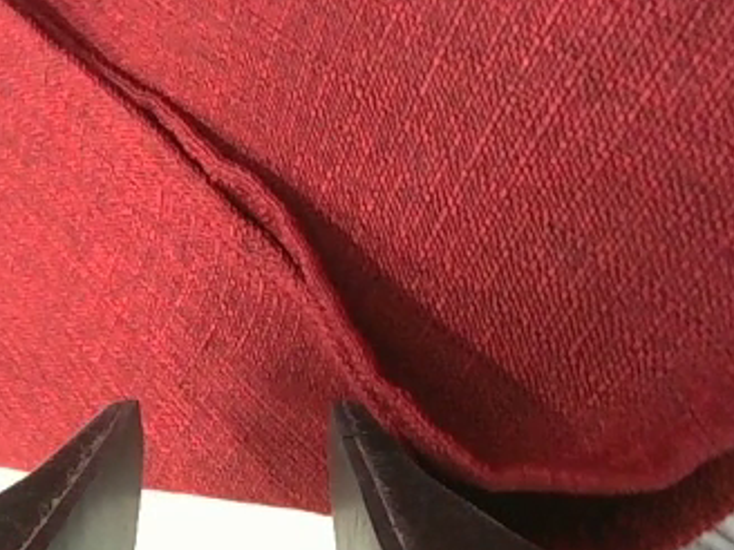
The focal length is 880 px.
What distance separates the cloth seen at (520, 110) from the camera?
~10.7 cm
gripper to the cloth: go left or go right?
Right
